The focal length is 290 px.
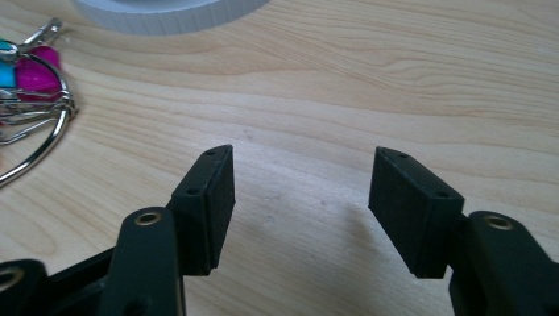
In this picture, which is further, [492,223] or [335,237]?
[335,237]

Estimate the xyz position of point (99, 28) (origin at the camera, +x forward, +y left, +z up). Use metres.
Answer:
(0.183, 0.116, 0.084)

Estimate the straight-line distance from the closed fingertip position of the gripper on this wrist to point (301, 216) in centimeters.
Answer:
1.9

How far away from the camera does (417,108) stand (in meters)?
0.14

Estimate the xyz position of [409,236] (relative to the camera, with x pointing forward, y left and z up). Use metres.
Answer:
(0.076, -0.035, -0.021)

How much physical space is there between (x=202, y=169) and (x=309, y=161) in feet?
0.20

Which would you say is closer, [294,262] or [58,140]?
[294,262]

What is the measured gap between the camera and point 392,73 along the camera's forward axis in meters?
0.16

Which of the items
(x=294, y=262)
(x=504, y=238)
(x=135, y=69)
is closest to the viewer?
(x=504, y=238)

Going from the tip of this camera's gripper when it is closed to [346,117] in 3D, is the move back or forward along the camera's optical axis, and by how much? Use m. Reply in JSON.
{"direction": "forward", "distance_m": 0.030}

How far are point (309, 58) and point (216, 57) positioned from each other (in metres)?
0.05

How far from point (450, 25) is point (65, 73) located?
230mm

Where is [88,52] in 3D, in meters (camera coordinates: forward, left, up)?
(0.173, 0.115, 0.064)

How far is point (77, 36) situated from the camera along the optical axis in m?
0.18

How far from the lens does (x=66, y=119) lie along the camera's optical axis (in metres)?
0.14

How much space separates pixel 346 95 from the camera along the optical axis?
0.15 metres

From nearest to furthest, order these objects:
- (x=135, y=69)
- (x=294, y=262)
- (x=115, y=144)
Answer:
1. (x=294, y=262)
2. (x=115, y=144)
3. (x=135, y=69)

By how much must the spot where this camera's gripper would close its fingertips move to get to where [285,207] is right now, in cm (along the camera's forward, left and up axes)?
(0.9, 0.6, -1.4)

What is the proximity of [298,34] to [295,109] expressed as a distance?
0.187 feet

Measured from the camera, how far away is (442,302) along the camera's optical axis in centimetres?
10.2

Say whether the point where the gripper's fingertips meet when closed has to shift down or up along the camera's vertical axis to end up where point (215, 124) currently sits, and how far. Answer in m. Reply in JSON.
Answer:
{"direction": "up", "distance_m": 0.023}

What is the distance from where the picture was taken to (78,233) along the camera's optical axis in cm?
11.8

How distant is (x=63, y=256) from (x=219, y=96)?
9.8 cm

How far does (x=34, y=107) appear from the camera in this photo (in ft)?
0.49

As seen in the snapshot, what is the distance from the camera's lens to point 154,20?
0.554 feet

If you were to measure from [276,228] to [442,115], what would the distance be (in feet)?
0.33
